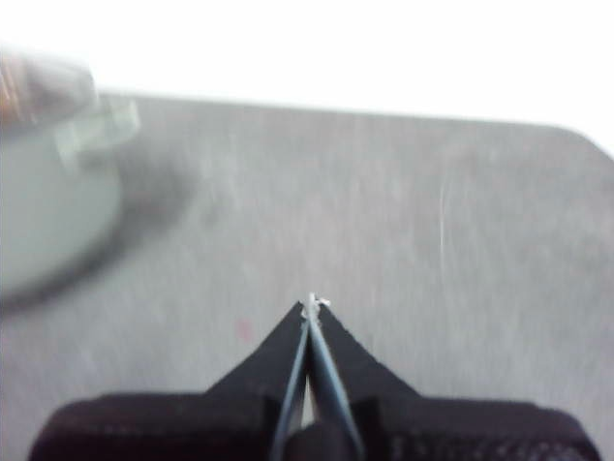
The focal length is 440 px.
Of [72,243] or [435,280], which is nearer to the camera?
[72,243]

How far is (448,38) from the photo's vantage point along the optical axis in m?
0.64

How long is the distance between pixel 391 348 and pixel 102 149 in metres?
0.25

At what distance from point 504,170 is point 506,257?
0.634 ft

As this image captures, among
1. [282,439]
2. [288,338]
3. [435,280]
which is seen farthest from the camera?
[435,280]

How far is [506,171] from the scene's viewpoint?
0.54 meters

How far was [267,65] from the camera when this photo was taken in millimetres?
697

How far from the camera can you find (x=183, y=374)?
10.73 inches

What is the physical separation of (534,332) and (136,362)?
0.28m

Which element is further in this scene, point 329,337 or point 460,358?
point 460,358

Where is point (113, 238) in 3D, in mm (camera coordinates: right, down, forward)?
(-167, 7, 382)

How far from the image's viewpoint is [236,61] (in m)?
0.70

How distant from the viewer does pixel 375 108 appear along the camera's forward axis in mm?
716

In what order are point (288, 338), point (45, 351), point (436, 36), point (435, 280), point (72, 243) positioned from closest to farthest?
point (288, 338) < point (45, 351) < point (72, 243) < point (435, 280) < point (436, 36)

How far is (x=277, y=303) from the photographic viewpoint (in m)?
0.33

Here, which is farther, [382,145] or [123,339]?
[382,145]

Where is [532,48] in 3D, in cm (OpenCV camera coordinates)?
(32.9, -26.6, 63.5)

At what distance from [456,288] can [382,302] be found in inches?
2.64

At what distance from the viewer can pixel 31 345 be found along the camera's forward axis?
11.16 inches

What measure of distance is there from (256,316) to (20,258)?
0.519 feet

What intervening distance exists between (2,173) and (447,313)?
1.015 ft

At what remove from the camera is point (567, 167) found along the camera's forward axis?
571mm

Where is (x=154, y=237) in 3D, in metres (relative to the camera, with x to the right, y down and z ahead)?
(-0.134, 0.006, 0.386)
